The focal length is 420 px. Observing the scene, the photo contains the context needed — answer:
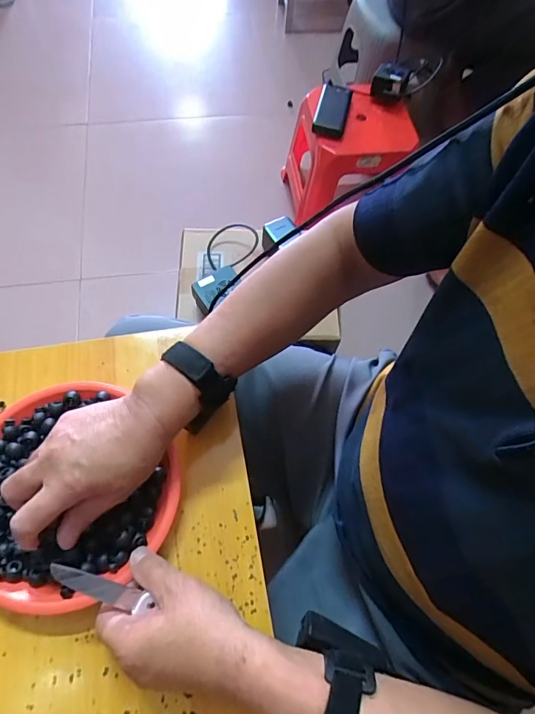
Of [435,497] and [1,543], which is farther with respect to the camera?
[1,543]

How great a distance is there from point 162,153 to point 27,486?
1.114 metres

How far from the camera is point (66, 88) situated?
1.467m

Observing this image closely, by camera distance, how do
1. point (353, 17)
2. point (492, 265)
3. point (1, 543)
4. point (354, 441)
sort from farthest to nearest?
point (353, 17)
point (354, 441)
point (1, 543)
point (492, 265)

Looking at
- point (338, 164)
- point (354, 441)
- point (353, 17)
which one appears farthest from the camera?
point (353, 17)

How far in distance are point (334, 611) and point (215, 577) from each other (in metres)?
0.155

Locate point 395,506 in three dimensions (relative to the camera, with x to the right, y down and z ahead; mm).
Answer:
(106, 125, 350)

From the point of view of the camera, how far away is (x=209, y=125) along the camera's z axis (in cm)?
119.6

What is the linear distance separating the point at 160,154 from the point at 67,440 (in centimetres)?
109.1

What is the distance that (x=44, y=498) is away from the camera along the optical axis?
314 mm

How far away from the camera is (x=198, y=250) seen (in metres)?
0.735

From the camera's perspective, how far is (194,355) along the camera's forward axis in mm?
355

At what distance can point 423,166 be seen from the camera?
0.307 metres

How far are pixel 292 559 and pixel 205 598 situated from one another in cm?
21.3

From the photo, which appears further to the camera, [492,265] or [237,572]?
[237,572]

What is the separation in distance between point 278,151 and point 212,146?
0.239 metres

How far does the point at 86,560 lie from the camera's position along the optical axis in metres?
0.352

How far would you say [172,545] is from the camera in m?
0.390

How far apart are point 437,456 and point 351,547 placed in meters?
0.175

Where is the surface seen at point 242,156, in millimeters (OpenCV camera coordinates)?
(-80, -634, 1329)

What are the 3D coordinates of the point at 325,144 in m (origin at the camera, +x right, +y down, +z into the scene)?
(0.120, -0.438, 0.865)

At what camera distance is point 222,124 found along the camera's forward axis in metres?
1.205

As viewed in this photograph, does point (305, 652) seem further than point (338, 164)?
No
